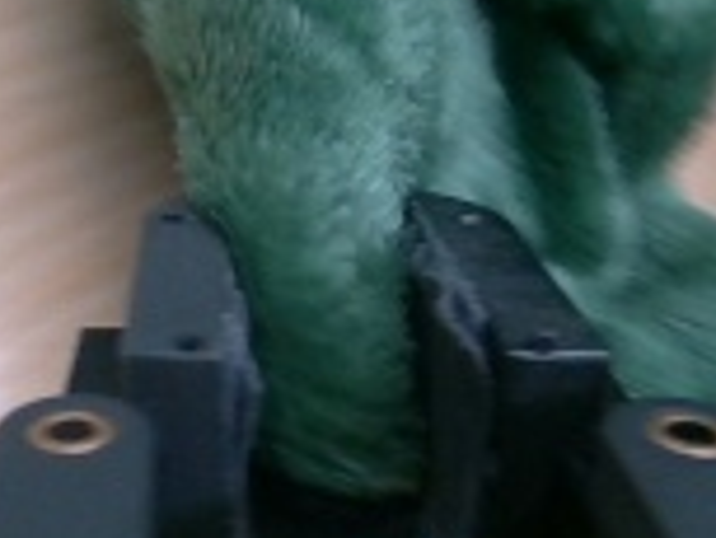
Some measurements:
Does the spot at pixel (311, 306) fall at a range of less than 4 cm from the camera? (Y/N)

N

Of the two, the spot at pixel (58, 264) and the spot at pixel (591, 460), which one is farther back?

spot at pixel (58, 264)

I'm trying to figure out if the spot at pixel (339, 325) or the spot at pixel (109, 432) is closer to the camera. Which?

spot at pixel (109, 432)

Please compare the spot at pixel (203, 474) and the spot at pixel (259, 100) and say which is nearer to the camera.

spot at pixel (203, 474)

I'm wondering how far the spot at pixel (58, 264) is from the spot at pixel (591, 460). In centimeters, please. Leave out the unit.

8.0

